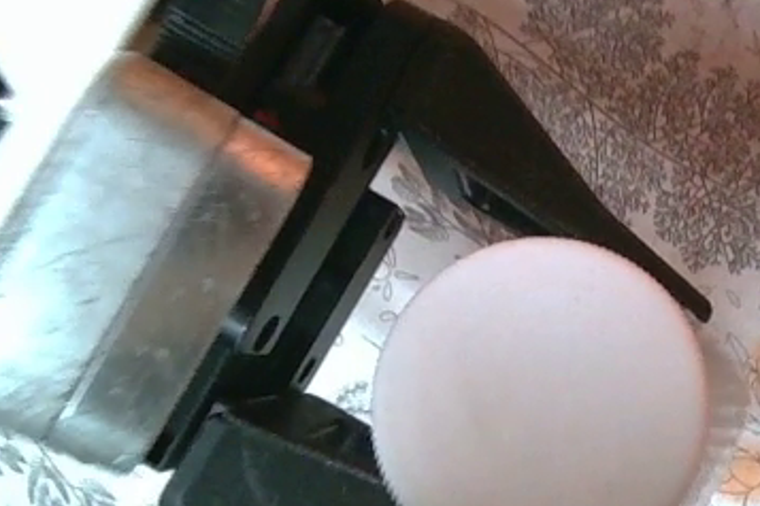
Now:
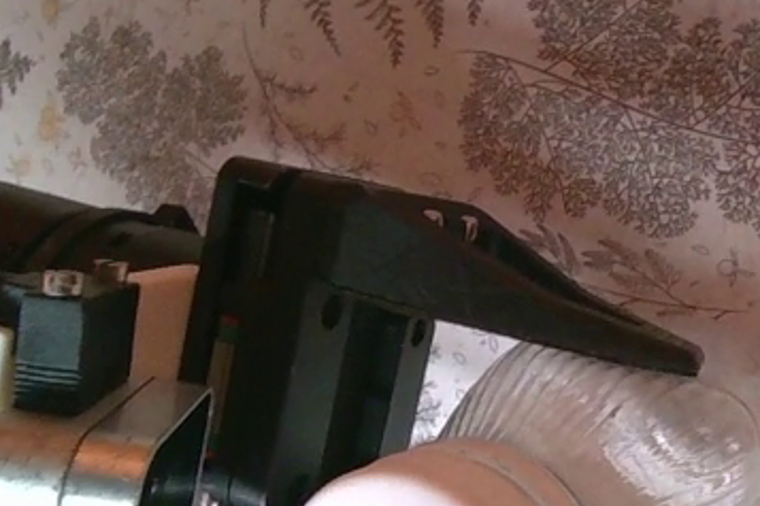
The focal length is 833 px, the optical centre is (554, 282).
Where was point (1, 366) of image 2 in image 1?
[146, 12]
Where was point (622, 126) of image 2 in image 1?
[583, 120]
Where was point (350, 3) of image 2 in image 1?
out of view
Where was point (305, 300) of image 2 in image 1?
[355, 132]
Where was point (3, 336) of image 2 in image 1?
out of view
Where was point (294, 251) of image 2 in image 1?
[361, 77]
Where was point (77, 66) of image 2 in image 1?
out of view
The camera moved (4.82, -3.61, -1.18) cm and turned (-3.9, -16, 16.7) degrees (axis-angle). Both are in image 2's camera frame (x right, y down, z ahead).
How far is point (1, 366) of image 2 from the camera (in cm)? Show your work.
Same point in image 1: (146, 12)
Lens distortion: too large to triangulate
Depth by eye ≈ 11.0 cm
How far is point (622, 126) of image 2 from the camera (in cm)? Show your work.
Same point in image 1: (583, 120)
Lens distortion: small
Without the rotation = (583, 120) rotated by (3.9, 16, -16.7) degrees = (763, 16)
Disparity in x = 763 − 622 = 141 px
Pixels from centre = 763 − 554 = 209 px
Depth = (focal length × move right − pixels from centre × move ahead) ÷ disparity = (833 × 4.82 − 209 × (-1.18)) ÷ 141 = (4015.06 − (-246.62)) ÷ 141 = 4261.68 ÷ 141 = 30.2 cm
